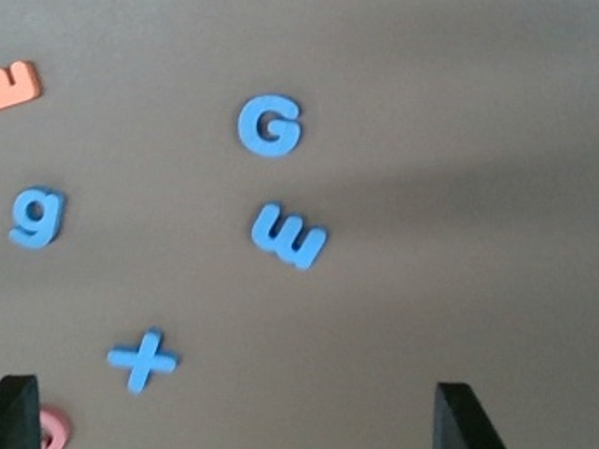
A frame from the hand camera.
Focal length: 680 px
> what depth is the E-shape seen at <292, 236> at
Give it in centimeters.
35.8
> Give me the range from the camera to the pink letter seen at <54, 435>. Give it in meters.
0.400
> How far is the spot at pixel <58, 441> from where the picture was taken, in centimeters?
40.1
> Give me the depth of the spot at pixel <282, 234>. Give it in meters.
0.358
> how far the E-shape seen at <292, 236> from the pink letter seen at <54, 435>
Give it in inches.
7.3
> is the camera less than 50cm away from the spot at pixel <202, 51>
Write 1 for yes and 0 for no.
1
